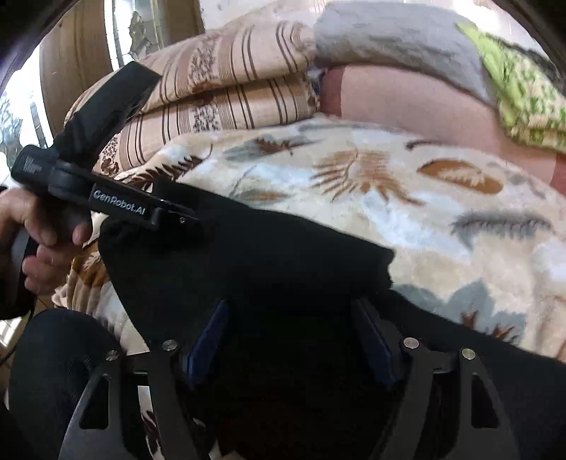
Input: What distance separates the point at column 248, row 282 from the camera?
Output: Approx. 5.6in.
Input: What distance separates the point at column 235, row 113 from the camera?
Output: Approx. 15.7in.
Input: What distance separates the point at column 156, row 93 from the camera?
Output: Approx. 12.6in.
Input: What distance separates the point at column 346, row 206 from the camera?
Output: Approx. 7.4in.
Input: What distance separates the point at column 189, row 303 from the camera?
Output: Approx. 5.3in.
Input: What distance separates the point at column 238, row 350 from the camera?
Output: Approx. 4.3in.
